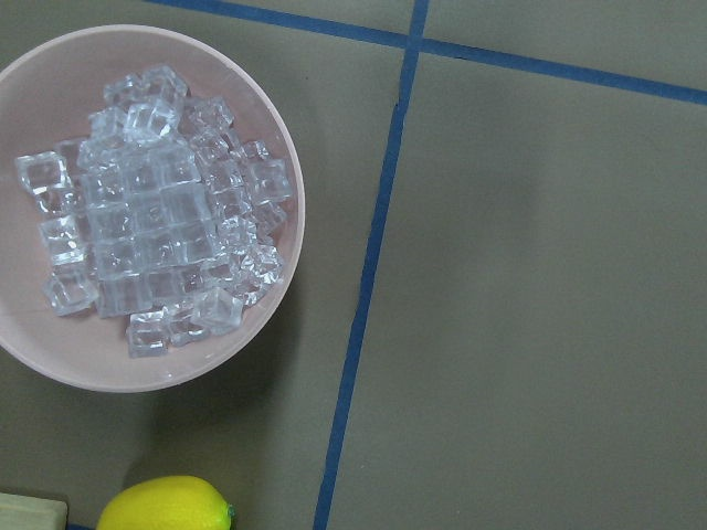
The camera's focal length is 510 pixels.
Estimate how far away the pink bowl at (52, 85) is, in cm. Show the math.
True span ≈ 19.7 cm
Edges: (152, 28), (152, 389)
Apparent span = 389 − 28 = 361 px
Depth = focal length × true span / apparent span = 510 × 19.7 / 361 = 27.8 cm
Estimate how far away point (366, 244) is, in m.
0.373
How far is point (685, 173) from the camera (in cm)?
36.8
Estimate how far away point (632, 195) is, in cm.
36.9
